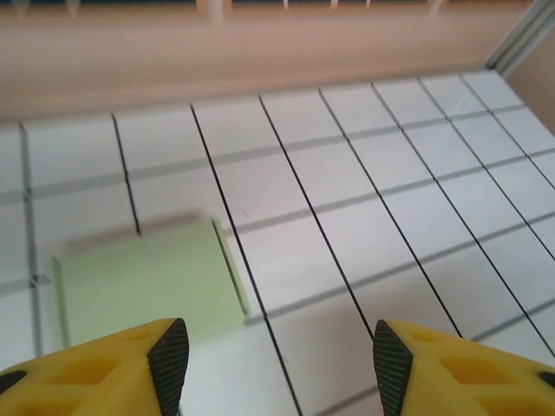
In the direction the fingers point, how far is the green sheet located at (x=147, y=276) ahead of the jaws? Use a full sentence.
The forward distance from the fingertips along the gripper's axis to the green sheet located at (x=147, y=276) is 17.7 cm.

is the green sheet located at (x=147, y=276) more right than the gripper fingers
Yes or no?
no

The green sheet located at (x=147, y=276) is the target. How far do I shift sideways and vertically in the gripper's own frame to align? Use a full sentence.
To center the green sheet located at (x=147, y=276) on the tool axis, the gripper moves 11.6 cm left and 11.6 cm down.

